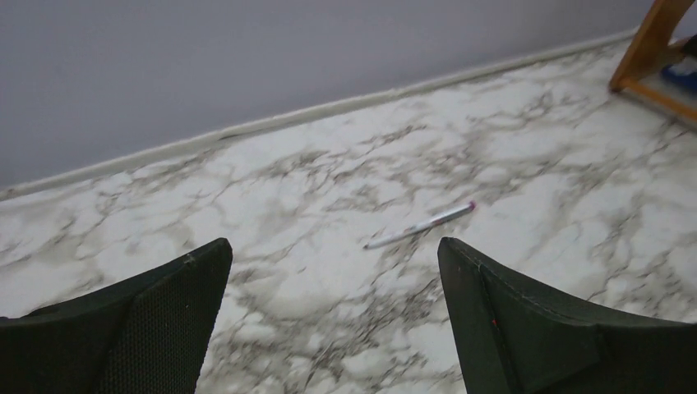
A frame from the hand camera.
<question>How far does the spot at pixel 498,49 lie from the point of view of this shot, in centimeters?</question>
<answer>59.9</answer>
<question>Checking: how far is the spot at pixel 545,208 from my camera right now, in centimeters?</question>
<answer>39.2</answer>
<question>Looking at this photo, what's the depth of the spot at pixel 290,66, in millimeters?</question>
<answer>493</answer>
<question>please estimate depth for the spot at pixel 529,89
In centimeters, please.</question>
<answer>54.5</answer>
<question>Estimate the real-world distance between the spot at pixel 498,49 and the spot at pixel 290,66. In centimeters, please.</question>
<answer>35.6</answer>
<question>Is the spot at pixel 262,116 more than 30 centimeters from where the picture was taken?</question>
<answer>yes</answer>
